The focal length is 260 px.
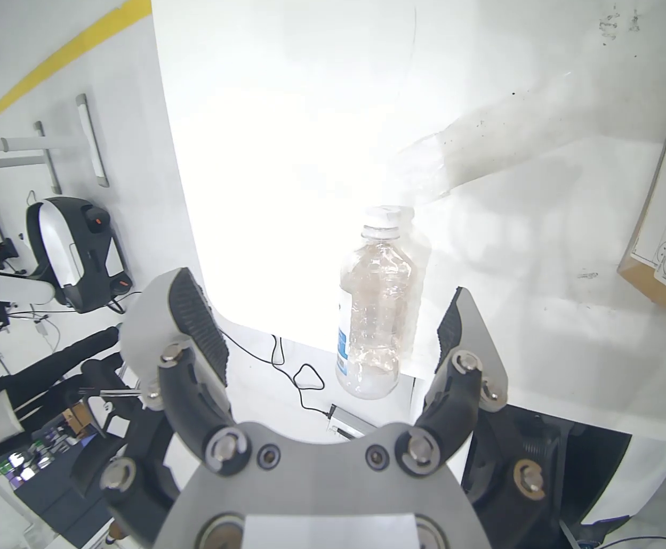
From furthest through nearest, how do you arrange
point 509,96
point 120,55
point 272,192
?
point 120,55, point 272,192, point 509,96

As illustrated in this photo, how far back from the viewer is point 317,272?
28.9 cm

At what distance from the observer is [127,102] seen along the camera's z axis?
1.092 metres

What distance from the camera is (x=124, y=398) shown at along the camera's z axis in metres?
1.308

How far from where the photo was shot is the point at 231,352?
1.427m

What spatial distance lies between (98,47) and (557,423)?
2242 millimetres

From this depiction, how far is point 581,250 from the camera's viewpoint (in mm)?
185

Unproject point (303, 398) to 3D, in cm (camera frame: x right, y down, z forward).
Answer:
(-15.7, 65.6, 132.4)

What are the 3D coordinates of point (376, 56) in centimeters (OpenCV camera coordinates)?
(3.4, -16.8, 19.1)

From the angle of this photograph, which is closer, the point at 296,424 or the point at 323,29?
the point at 323,29

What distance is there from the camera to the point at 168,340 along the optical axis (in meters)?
0.081

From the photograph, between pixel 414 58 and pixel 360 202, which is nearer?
pixel 414 58

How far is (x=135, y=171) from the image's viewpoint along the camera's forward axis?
4.025 feet

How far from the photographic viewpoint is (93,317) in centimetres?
203.1

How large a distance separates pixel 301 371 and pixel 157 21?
49.67 inches

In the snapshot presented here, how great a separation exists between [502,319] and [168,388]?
25.4 centimetres

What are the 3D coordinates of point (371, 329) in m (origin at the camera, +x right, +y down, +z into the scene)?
(0.035, 0.050, 0.230)

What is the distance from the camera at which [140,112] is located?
1.084m

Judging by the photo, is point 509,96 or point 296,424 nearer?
point 509,96

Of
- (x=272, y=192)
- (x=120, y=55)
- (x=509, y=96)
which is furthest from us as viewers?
(x=120, y=55)

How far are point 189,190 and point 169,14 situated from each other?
185mm

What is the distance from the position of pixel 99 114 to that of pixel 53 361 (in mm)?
1400

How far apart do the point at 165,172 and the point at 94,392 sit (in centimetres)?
119.5
